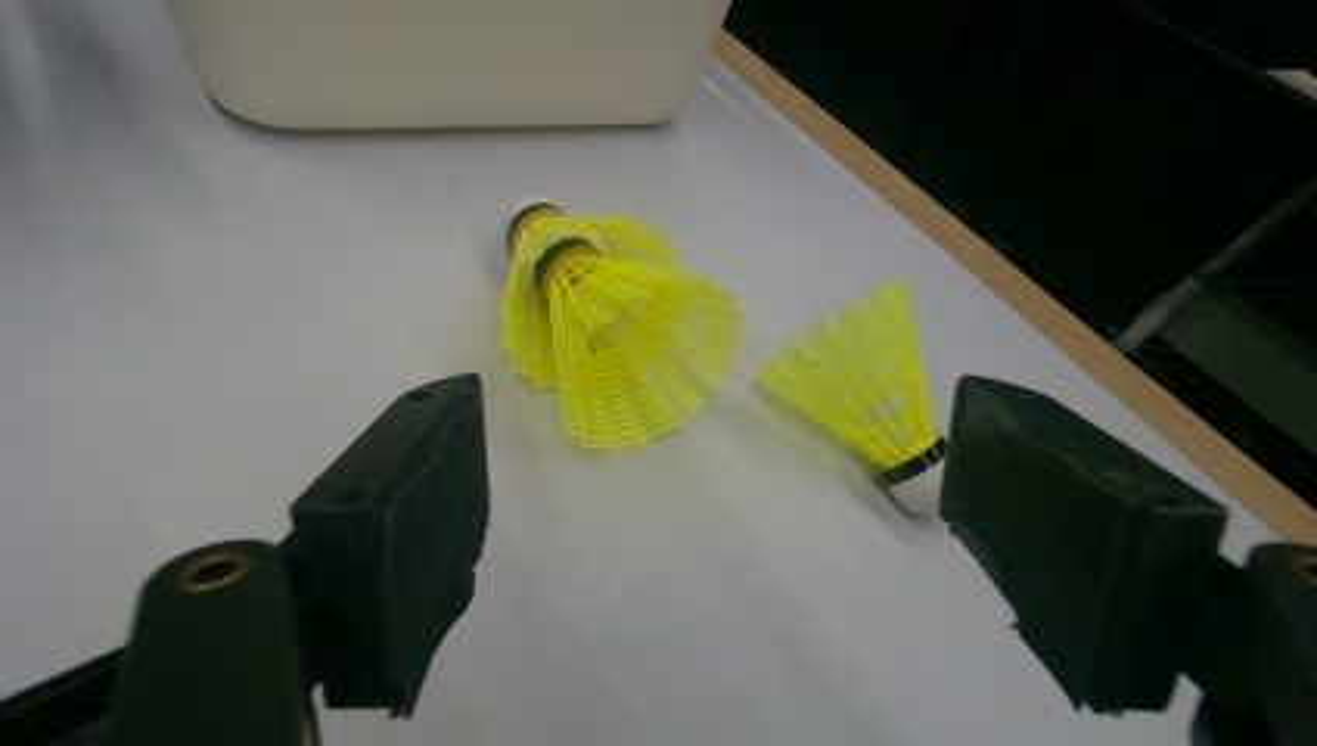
The distance from the camera to the shuttlecock at (x=622, y=349) comes out to 9 inches.
Physically, the shuttlecock at (x=622, y=349) is about 4 inches in length.
